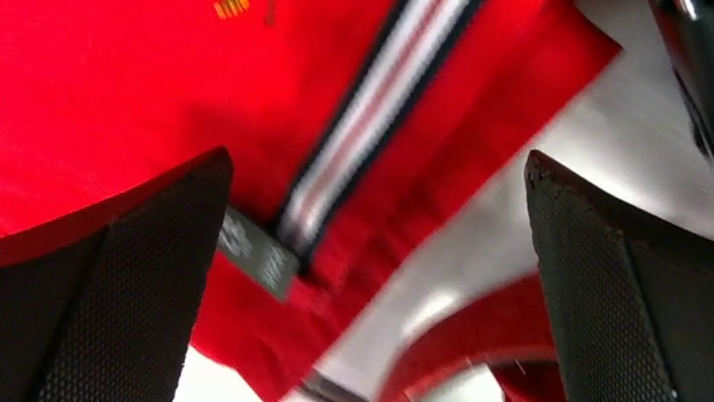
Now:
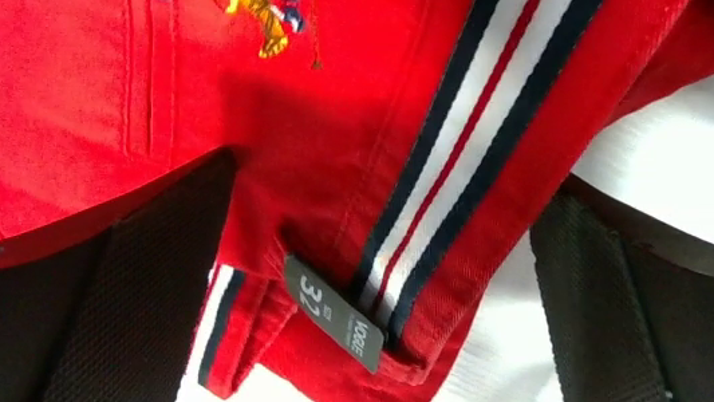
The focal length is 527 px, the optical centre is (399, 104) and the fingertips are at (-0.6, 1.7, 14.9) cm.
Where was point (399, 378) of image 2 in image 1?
[305, 305]
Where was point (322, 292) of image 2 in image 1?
[244, 230]
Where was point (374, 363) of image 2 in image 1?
[284, 291]
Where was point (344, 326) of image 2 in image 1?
[260, 258]
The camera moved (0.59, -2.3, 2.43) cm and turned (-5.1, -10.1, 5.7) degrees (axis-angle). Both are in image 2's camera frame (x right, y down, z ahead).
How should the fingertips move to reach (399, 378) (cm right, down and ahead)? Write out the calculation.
Match in image 1: (305, 305)
Lens distortion: small
With the camera's turn undone = (305, 305) rotated by (5.1, 10.1, -5.7) degrees = (417, 254)
Parallax in y = 254 - 378 = -124 px
Pixels from centre = 254 - 104 = 150 px
Depth = (focal length * move down - pixels from centre * move ahead) / parallax = (527 * (-2.3) - 150 * 2.43) / (-124) = (-1212.1 - 364.5) / (-124) = -1576.6 / (-124) = 12.7 cm
Right of the camera = (x - centre x) * depth / focal length = (399 - 399) * 12.7 / 527 = 0.0 cm
Down from the camera = (y - centre y) * depth / focal length = (378 - 104) * 12.7 / 527 = 6.6 cm
From the fingertips = (right, down, depth) - fingertips = (0.0, 6.6, 12.7) - (-0.6, 1.7, 14.9) = (0.6, 4.9, -2.2) cm
Would closing now pinch that exact spot? no
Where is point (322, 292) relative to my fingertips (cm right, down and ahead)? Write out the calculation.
Match in image 1: (244, 230)
Lens distortion: small
With the camera's turn undone = (244, 230) rotated by (5.1, 10.1, -5.7) degrees = (353, 187)
Parallax in y = 187 - 292 = -105 px
Pixels from centre = 187 - 104 = 83 px
Depth = (focal length * move down - pixels from centre * move ahead) / parallax = (527 * (-2.3) - 83 * 2.43) / (-105) = (-1212.1 - 201.69) / (-105) = -1413.79 / (-105) = 13.5 cm
Right of the camera = (x - centre x) * depth / focal length = (322 - 399) * 13.5 / 527 = -2.0 cm
Down from the camera = (y - centre y) * depth / focal length = (292 - 104) * 13.5 / 527 = 4.8 cm
From the fingertips = (right, down, depth) - fingertips = (-2.0, 4.8, 13.5) - (-0.6, 1.7, 14.9) = (-1.4, 3.1, -1.4) cm
Would closing now pinch that exact spot? maybe
